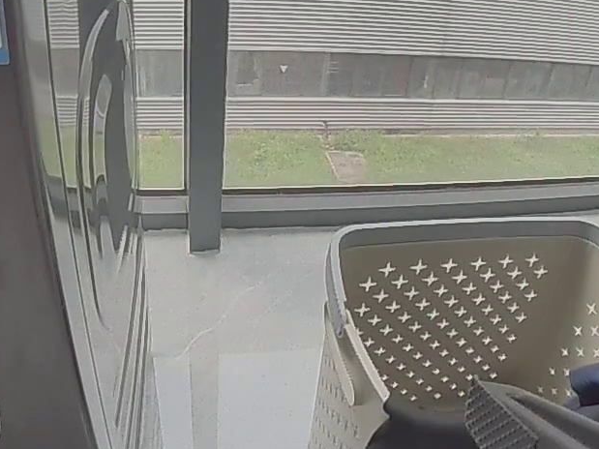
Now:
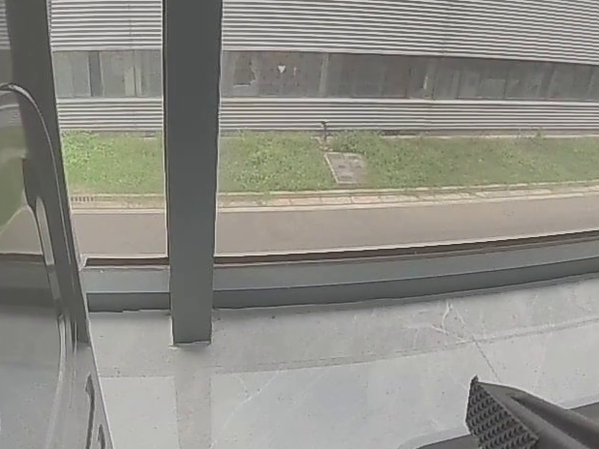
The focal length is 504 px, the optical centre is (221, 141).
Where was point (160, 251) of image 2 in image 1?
[179, 184]
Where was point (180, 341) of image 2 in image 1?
[195, 249]
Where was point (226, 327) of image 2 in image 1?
[232, 240]
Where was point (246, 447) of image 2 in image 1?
[247, 321]
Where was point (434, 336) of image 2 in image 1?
hidden
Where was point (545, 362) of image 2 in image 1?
hidden
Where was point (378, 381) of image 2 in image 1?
hidden
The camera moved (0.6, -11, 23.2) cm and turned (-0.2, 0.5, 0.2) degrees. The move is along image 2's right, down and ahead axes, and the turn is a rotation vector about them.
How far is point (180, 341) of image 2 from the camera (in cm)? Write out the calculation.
Match in image 1: (195, 249)
Lens distortion: too large to triangulate
Depth by eye ≈ 81.0 cm
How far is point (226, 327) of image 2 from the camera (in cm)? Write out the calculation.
Match in image 1: (232, 240)
Lens distortion: too large to triangulate
Depth by eye ≈ 85.1 cm
